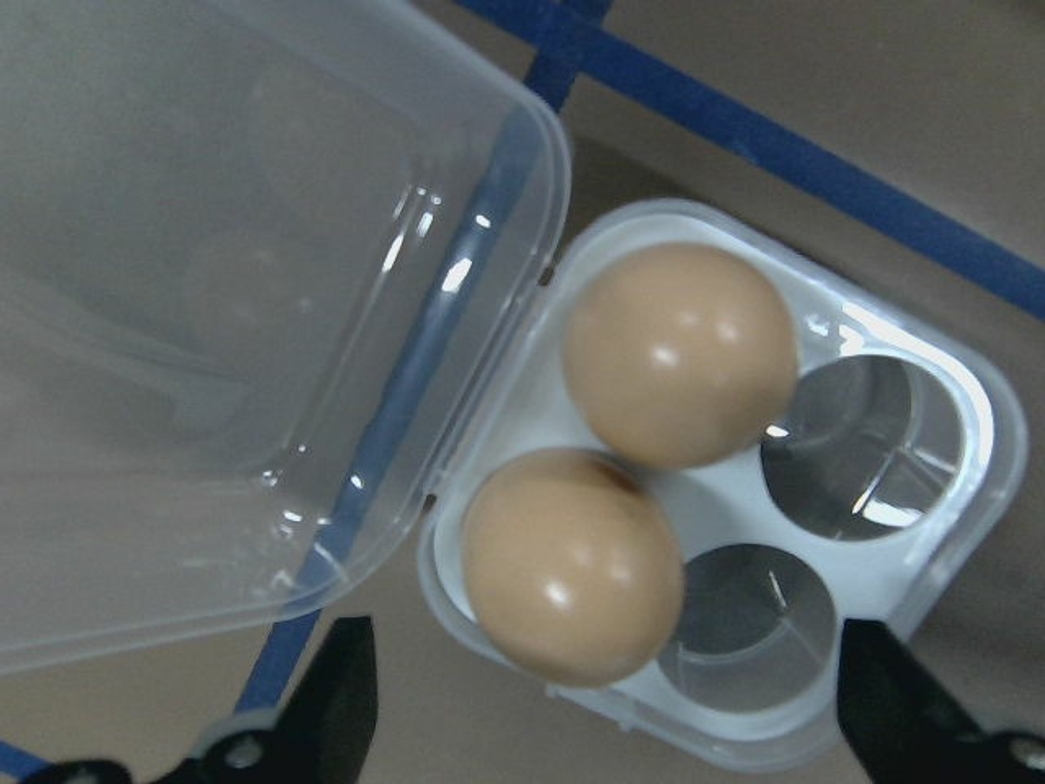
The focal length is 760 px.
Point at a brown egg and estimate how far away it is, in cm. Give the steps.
Pixel: (575, 580)
Edge pixels: (573, 449), (573, 685)
Size in pixels = 685 - 449 = 236 px
Real size ≈ 4.3 cm
Distance from the camera = focal length × real size / size in pixels = 760 × 4.3 / 236 = 13.8 cm
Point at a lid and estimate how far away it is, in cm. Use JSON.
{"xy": [281, 216], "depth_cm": 17.6}
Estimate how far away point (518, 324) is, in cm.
14.6
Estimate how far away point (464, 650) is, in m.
0.202
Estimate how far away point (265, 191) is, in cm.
17.5
